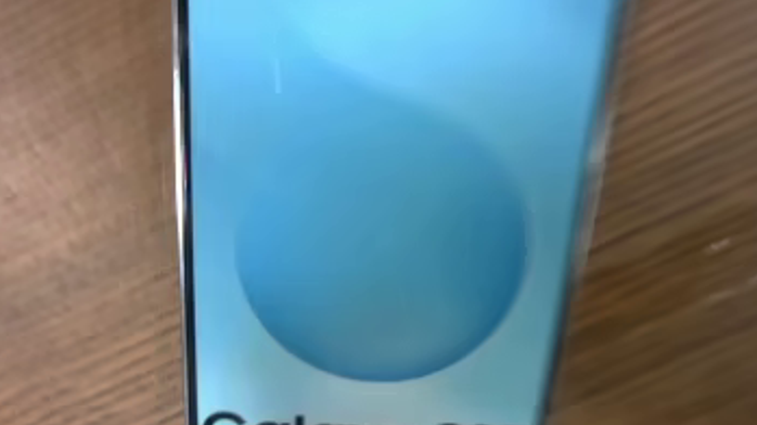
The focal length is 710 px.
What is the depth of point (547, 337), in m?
0.131
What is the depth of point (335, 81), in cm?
11.1
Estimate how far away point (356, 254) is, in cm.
12.3
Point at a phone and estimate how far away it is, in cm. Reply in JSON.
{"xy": [393, 42], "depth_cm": 10.9}
